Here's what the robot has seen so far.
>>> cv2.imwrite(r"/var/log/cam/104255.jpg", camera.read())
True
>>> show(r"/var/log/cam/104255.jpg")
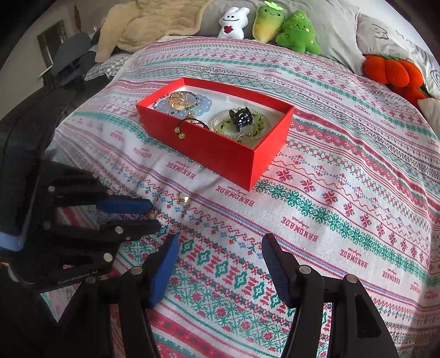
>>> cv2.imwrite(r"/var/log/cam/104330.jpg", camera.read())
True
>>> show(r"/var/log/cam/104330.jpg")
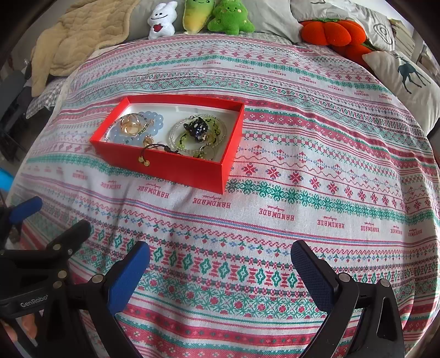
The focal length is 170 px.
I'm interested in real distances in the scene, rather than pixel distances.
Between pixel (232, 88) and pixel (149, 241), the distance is 10.2 inches.
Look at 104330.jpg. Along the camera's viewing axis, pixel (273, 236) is 6.6 inches out.
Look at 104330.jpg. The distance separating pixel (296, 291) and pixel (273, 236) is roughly 2.6 inches.
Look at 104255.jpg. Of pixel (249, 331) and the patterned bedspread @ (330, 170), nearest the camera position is pixel (249, 331).
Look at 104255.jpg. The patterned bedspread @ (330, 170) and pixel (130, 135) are 10.9 inches apart.
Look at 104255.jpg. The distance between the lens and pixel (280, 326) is 3.9 inches.
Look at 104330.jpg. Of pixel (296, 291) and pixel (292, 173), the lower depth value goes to pixel (296, 291).
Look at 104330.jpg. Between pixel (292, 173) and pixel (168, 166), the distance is 5.6 inches.
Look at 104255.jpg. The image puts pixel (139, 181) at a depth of 7.4 inches.
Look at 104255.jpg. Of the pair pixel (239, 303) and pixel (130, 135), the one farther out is pixel (130, 135).
